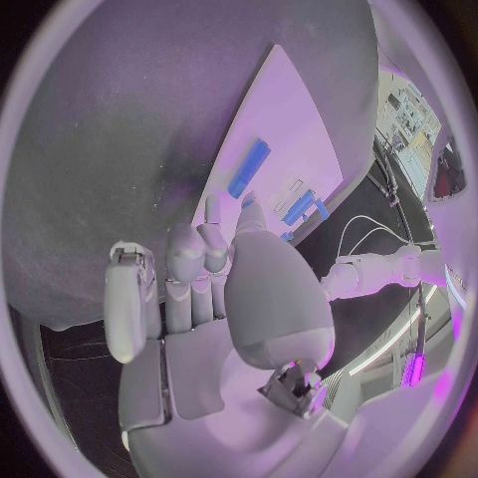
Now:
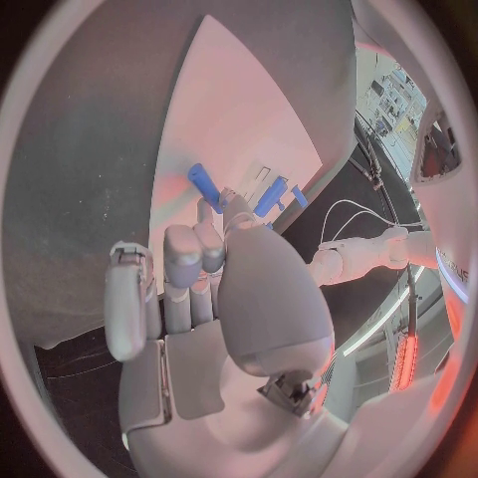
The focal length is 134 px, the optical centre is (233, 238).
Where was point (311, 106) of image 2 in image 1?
[339, 127]
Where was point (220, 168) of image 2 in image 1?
[263, 177]
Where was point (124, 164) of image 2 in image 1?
[185, 161]
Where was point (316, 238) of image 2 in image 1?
[333, 252]
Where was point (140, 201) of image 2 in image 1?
[190, 198]
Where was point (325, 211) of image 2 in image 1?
[343, 225]
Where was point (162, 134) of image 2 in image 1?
[225, 141]
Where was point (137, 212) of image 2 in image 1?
[185, 208]
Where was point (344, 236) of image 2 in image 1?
[360, 251]
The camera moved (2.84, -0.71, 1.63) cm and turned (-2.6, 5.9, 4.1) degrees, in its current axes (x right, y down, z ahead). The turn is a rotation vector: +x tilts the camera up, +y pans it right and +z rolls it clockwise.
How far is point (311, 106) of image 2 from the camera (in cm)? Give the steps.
Same point in image 1: (339, 127)
Lens distortion: too large to triangulate
Estimated depth: about 12.5 cm
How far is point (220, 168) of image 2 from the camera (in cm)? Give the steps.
Same point in image 1: (263, 177)
Lens distortion: too large to triangulate
Estimated depth: about 13.0 cm
